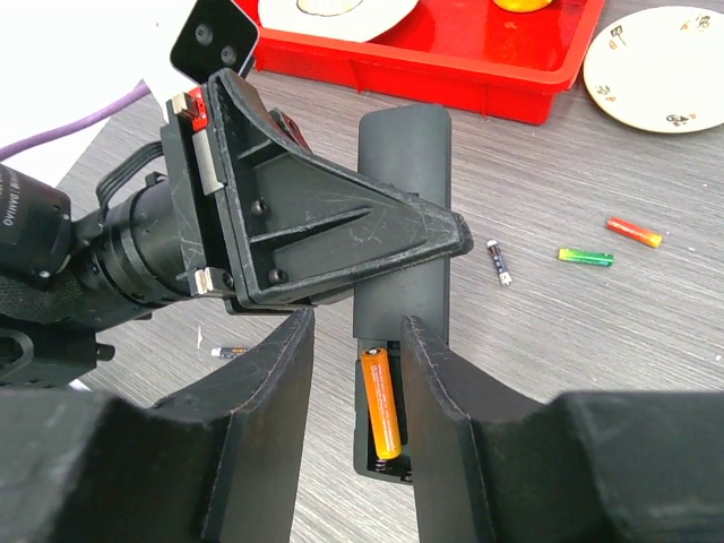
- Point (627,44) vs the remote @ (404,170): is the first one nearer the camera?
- no
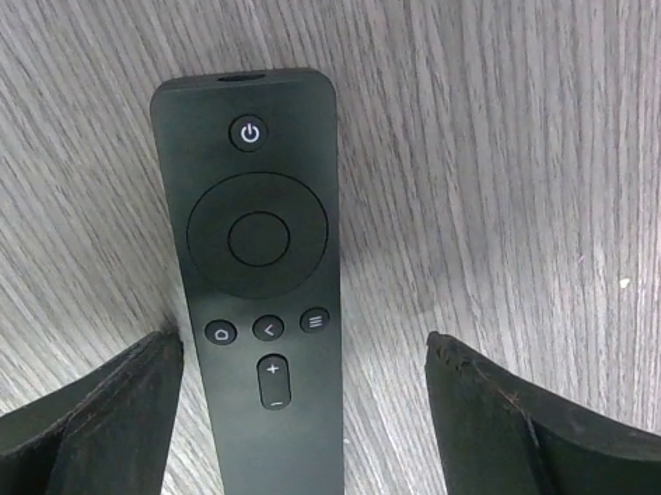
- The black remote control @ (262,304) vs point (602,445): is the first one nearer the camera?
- no
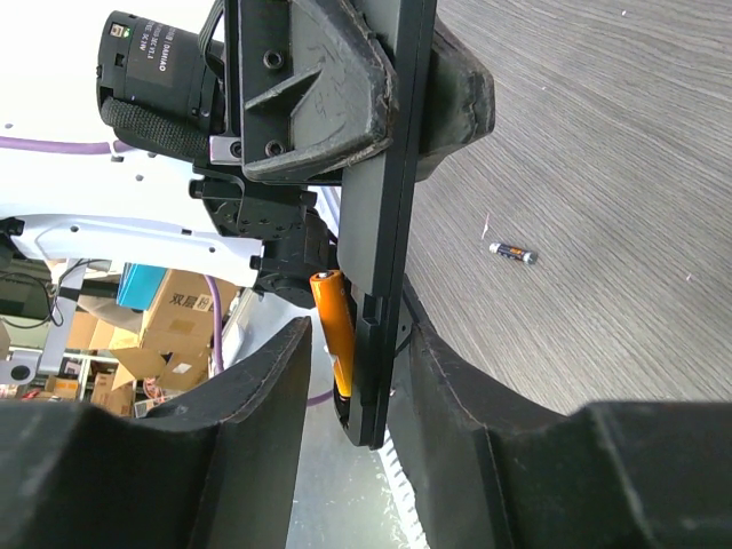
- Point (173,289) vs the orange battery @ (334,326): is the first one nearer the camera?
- no
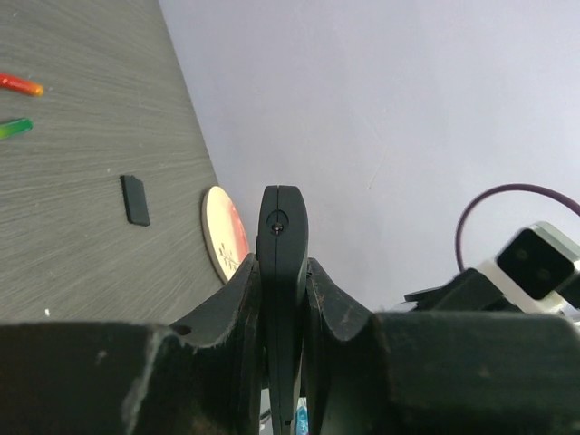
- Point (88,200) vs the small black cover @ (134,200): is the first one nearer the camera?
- yes
